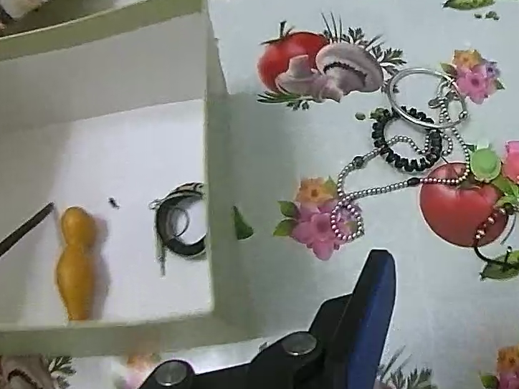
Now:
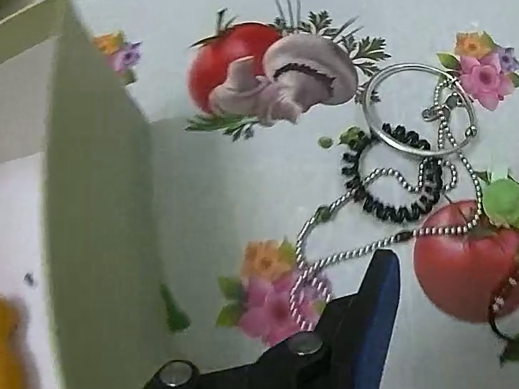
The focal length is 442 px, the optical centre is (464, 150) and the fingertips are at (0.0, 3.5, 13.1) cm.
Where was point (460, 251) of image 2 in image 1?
[453, 196]
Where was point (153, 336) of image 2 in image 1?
[222, 243]
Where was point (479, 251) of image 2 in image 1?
[467, 197]
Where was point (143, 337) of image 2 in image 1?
[214, 243]
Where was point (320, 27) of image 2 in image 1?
[356, 39]
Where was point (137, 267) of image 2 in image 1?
[214, 194]
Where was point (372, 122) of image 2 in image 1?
[393, 105]
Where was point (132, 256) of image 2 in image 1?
[211, 186]
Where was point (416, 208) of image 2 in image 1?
[423, 162]
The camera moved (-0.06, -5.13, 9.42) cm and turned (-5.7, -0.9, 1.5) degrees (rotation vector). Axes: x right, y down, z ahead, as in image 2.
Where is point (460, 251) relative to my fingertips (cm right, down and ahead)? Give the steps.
Match in image 1: (453, 196)
Lens distortion: small
Corrected for the turn = (453, 196) rotated by (5.7, 0.9, -1.5) degrees = (461, 152)
Parallax in y = 152 - 251 = -99 px
Pixels from centre = 152 - 150 = 2 px
Depth = (focal length * move down - pixels from centre * move ahead) / parallax = (442 * (-5.13) - 2 * 9.42) / (-99) = (-2267.46 - 18.84) / (-99) = -2286.3 / (-99) = 23.1 cm
Right of the camera = (x - centre x) * depth / focal length = (460 - 464) * 23.1 / 442 = -0.2 cm
Down from the camera = (y - centre y) * depth / focal length = (251 - 150) * 23.1 / 442 = 5.3 cm
Offset = (right, down, depth) - fingertips = (-0.2, 5.3, 23.1) - (0.0, 3.5, 13.1) = (-0.2, 1.8, 10.0) cm
Between the fingers? no
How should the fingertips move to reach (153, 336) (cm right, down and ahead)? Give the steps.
Match in image 1: (222, 243)
Lens distortion: too large to triangulate
Depth ~ 14.5 cm
Right of the camera ~ -13.6 cm
Down from the camera ~ 8.2 cm
Offset = (right, down, depth) - fingertips = (-13.6, 8.2, 14.5) - (0.0, 3.5, 13.1) = (-13.6, 4.7, 1.4) cm
Between the fingers? no
